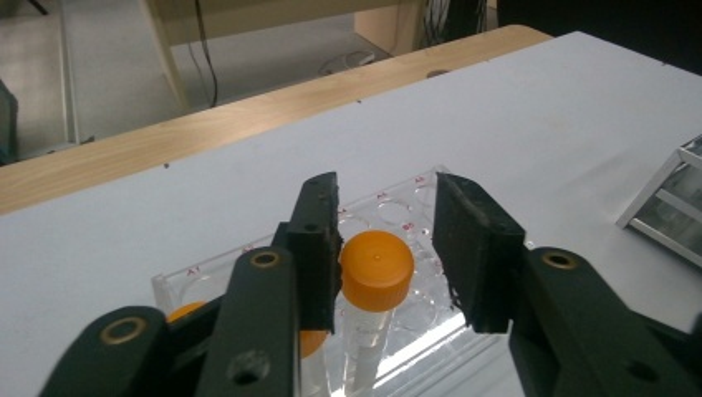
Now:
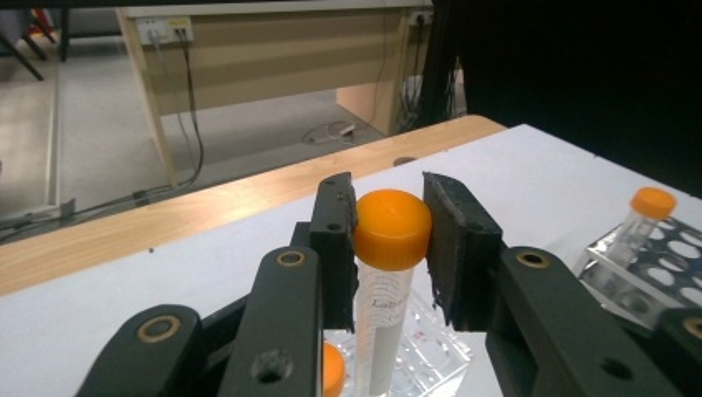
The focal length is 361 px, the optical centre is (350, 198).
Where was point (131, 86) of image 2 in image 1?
[139, 19]
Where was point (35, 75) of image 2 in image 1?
[40, 9]
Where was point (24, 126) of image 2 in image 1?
[34, 64]
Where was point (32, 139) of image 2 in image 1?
[45, 77]
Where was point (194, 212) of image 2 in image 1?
[211, 129]
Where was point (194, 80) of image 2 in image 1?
[202, 4]
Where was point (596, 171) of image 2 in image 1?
[665, 80]
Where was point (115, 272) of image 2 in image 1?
[129, 187]
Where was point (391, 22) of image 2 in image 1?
out of view
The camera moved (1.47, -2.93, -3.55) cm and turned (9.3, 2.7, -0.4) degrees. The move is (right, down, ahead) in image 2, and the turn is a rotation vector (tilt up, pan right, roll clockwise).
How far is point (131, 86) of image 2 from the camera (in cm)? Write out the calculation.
Match in image 1: (139, 19)
Lens distortion: small
Corrected for the turn = (139, 19) rotated by (-9.3, -2.7, 0.4) degrees = (131, 82)
Parallax in y = 82 - 86 = -4 px, too small to triangulate
Depth by eye: about 260.9 cm
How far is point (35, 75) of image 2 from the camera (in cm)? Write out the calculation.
Match in image 1: (40, 9)
Lens distortion: small
Corrected for the turn = (40, 9) rotated by (-9.3, -2.7, 0.4) degrees = (34, 70)
Parallax in y = 70 - 75 = -5 px, too small to triangulate
Depth by eye: about 267.5 cm
